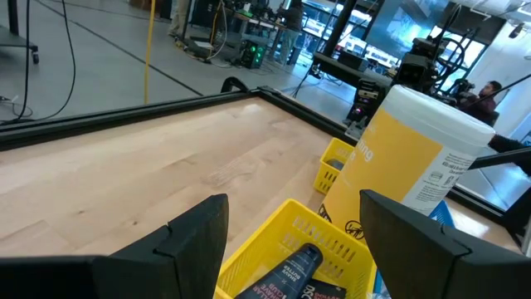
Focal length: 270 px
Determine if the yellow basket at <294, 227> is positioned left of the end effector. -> no
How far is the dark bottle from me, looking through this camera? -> approximately 255 millimeters
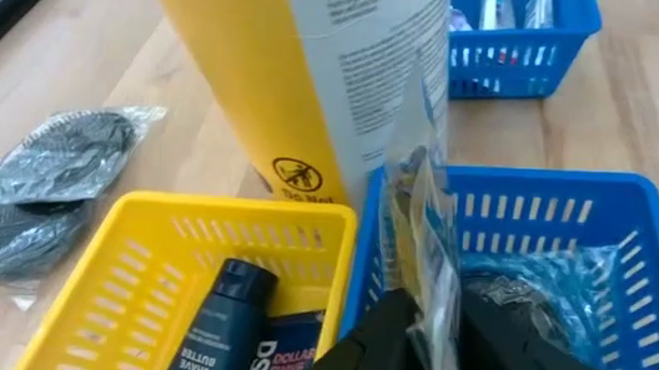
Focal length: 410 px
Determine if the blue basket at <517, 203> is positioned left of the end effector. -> no
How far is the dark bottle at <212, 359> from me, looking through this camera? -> approximately 172 millimeters
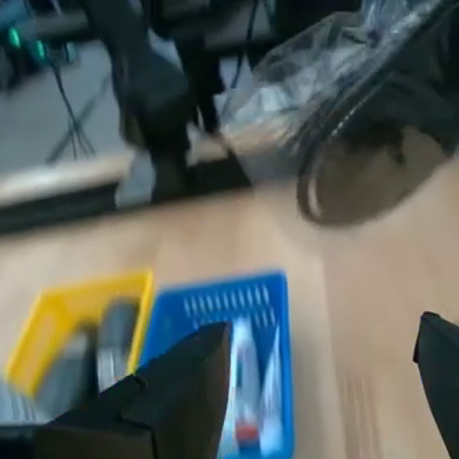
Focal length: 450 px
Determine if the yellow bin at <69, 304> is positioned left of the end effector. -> yes
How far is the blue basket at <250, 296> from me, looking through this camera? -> approximately 376 millimeters
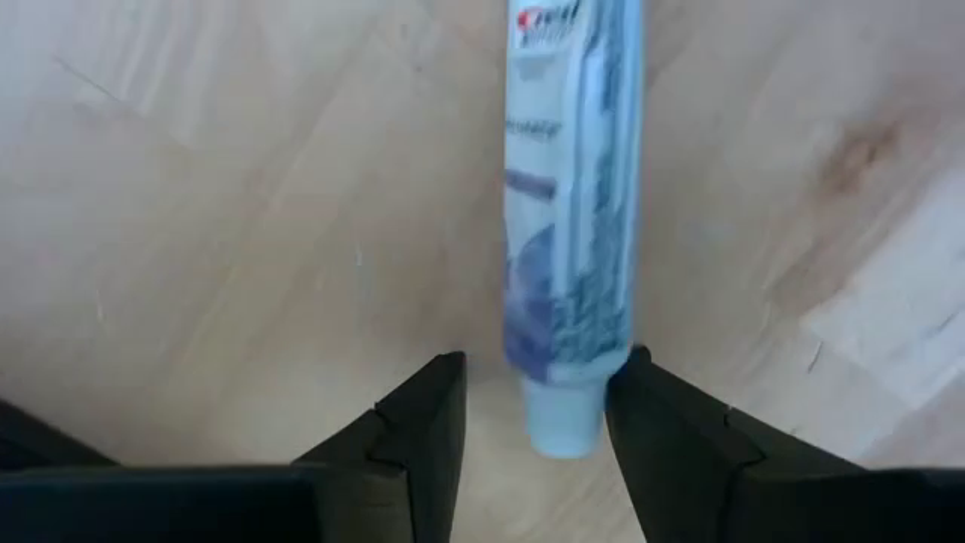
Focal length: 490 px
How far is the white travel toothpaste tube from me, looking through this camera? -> approximately 68 millimeters
